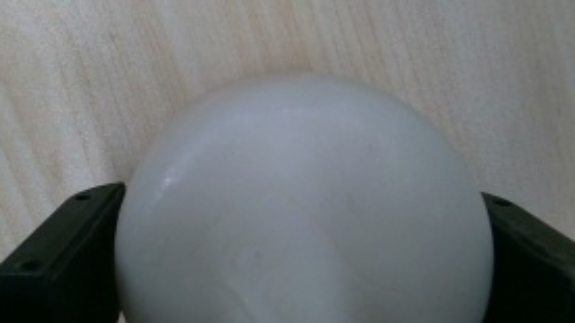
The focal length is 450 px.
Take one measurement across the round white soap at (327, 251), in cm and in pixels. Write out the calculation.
Actual span ≈ 5.8 cm
Edges: (117, 251), (490, 251)
Span in pixels = 490 - 117 = 373 px
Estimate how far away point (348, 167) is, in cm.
6.3
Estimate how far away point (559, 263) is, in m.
0.065
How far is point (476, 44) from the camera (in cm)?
9.9
